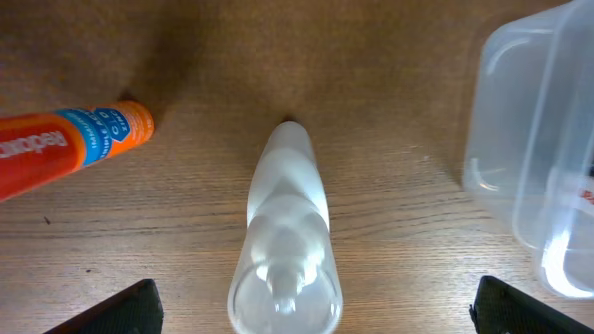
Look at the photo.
Which way should the wrist camera pan, left or right, to bring the container at (558, 73) to the middle of the image?
a) left
b) right
Answer: b) right
Looking at this photo directly, which side of the picture is the container at (558, 73) on, right or left?
a) right
b) left
Answer: a) right
